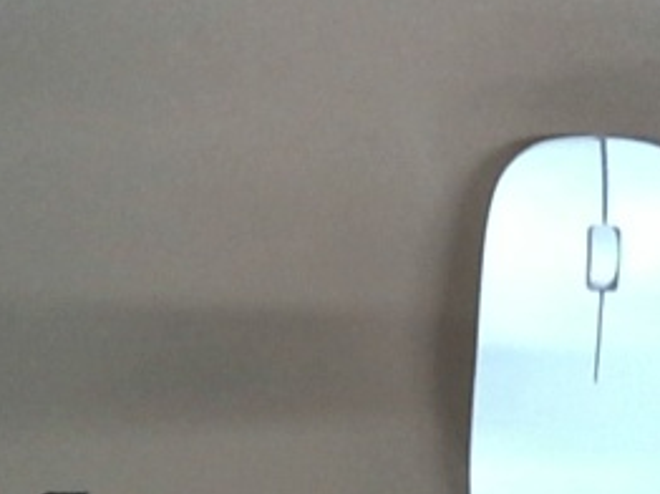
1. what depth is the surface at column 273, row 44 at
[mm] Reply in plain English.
About 239 mm.
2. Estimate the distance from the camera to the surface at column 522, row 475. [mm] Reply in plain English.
Maybe 248 mm.
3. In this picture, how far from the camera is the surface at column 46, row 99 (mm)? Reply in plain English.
Looks like 247 mm.
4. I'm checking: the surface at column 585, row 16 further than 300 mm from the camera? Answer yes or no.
No
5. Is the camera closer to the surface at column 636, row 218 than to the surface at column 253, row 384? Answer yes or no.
Yes
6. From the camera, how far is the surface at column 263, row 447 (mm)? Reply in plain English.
Somewhere near 272 mm.
